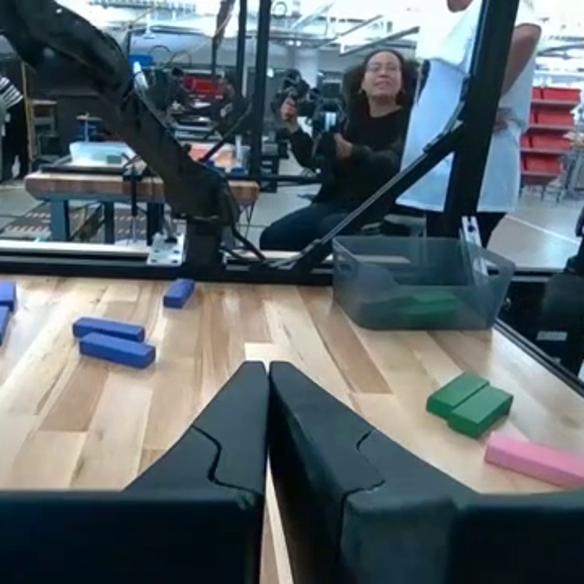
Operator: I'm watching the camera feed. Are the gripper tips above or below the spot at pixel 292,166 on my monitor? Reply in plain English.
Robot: In the picture, the gripper tips are below the spot at pixel 292,166.
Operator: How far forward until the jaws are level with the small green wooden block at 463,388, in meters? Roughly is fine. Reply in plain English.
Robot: The approach-axis offset between the TCP and the small green wooden block at 463,388 is 0.32 m.
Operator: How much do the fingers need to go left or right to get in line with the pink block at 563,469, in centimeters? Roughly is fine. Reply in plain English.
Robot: The TCP must translate sideways to align with the pink block at 563,469, by 23 cm to the right.
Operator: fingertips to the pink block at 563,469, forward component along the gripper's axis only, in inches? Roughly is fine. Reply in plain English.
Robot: Only counting the approach direction, the pink block at 563,469 is forward of the fingertip plane by 8 in.
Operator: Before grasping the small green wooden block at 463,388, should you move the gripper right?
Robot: yes
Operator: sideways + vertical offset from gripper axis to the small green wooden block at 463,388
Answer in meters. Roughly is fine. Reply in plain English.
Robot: To center the small green wooden block at 463,388 on the tool axis, the gripper moves 0.21 m to the right and 0.19 m down.
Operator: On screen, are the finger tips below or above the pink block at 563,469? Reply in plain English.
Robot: The finger tips appear above the pink block at 563,469 in the photo.
